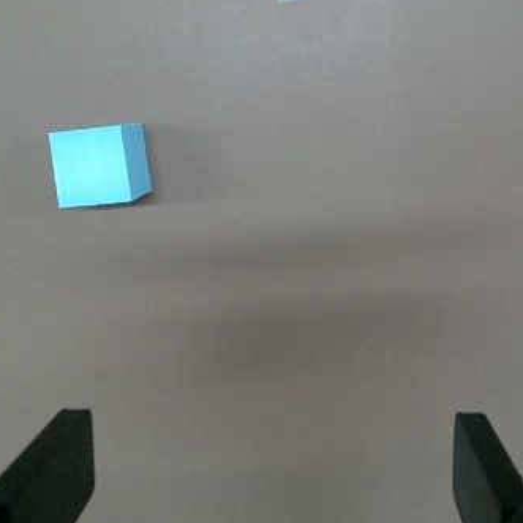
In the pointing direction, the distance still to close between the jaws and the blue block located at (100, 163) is 0.330 metres.
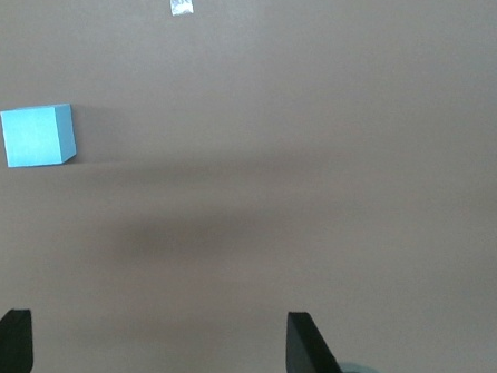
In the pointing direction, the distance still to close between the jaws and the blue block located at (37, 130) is 0.304 metres.
